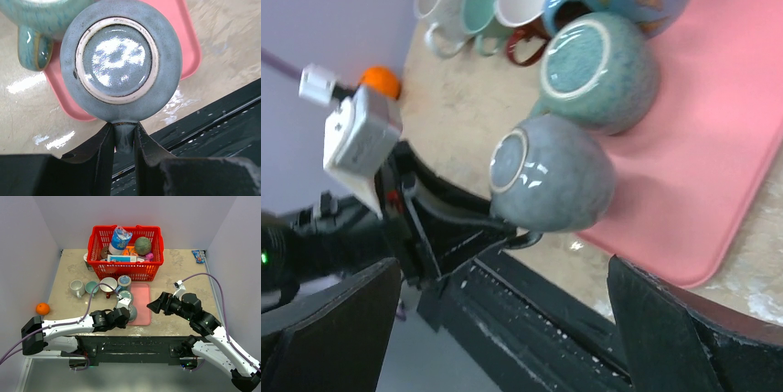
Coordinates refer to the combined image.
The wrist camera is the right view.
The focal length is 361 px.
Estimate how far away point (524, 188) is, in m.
0.269
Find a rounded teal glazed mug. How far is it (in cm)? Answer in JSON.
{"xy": [595, 73], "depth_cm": 30.5}
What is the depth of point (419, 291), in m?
0.585
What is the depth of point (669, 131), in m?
0.340
